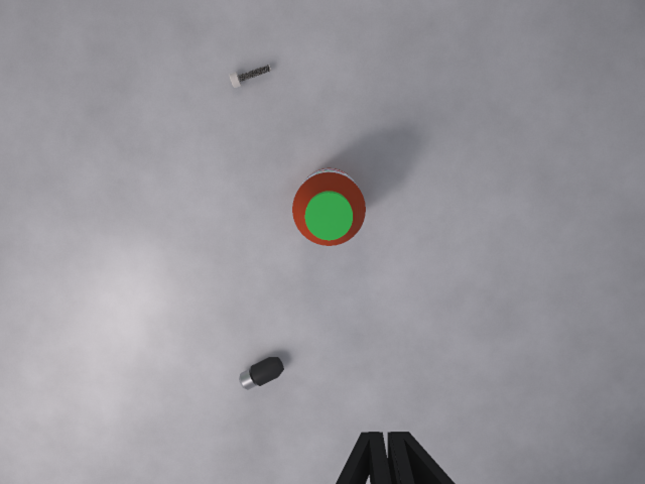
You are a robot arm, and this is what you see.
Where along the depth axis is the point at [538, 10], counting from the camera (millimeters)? It's 404 millimeters away.
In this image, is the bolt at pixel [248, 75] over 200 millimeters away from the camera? Yep
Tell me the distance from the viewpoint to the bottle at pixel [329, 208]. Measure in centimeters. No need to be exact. About 32 centimeters from the camera.
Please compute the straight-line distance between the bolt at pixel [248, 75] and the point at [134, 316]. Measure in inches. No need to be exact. It comes to 9 inches.
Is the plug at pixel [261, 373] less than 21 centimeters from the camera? Nope
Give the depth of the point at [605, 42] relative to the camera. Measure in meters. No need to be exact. Somewhere near 0.41 meters.
